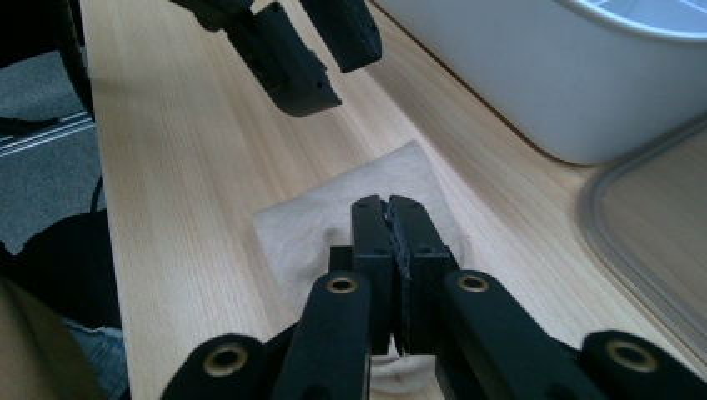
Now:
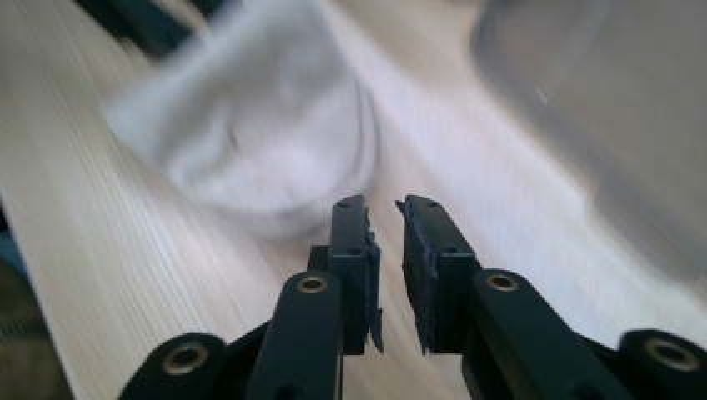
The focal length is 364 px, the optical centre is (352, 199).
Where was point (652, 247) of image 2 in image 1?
out of view
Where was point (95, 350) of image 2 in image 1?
out of view
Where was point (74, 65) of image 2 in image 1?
[204, 188]
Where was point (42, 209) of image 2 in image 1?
[156, 327]
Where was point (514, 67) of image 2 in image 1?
[623, 241]
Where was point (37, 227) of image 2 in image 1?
[148, 346]
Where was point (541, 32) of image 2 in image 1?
[647, 208]
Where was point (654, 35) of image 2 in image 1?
out of view
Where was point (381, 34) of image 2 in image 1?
[487, 192]
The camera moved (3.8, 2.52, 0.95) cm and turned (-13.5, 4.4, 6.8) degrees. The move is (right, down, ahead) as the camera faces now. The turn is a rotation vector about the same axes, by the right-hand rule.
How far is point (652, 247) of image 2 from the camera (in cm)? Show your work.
Same point in image 1: out of view, so can't triangulate
Estimated depth: about 13.8 cm
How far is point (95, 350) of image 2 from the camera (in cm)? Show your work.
Same point in image 1: out of view, so can't triangulate
Estimated depth: about 13.4 cm
